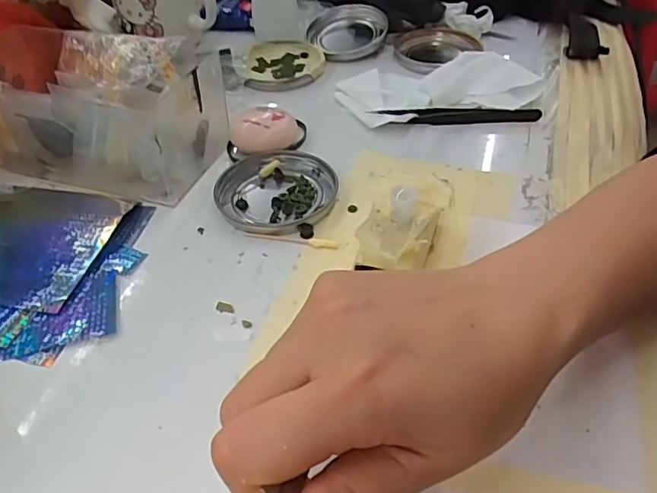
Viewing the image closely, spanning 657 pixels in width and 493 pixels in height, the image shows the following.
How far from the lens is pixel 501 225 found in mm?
334

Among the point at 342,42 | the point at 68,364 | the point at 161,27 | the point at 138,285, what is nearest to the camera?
the point at 68,364

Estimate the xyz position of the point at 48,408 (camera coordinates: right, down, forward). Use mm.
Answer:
(-132, 76, 255)

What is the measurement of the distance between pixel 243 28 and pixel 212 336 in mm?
393

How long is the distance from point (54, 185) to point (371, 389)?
319mm

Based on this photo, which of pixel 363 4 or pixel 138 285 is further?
pixel 363 4

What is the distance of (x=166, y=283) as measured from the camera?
31.0 centimetres

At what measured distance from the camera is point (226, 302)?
297 mm

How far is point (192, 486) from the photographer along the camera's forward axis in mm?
225

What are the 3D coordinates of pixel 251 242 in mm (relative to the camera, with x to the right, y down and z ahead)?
(-47, -3, 330)

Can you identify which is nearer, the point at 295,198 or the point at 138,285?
the point at 138,285

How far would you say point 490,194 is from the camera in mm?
355

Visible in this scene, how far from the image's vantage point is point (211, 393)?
0.26 metres

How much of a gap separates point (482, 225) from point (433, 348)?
0.613ft

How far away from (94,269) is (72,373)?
70 mm

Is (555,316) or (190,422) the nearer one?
(555,316)

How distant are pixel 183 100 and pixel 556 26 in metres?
0.38

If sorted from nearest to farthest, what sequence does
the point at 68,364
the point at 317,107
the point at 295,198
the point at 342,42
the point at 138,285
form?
the point at 68,364 < the point at 138,285 < the point at 295,198 < the point at 317,107 < the point at 342,42

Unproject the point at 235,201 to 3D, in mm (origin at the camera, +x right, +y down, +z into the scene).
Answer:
(-61, -29, 357)

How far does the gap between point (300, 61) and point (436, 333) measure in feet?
1.29

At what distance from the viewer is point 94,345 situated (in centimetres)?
27.8

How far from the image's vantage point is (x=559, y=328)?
185 mm

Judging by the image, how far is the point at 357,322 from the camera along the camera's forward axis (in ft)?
0.54
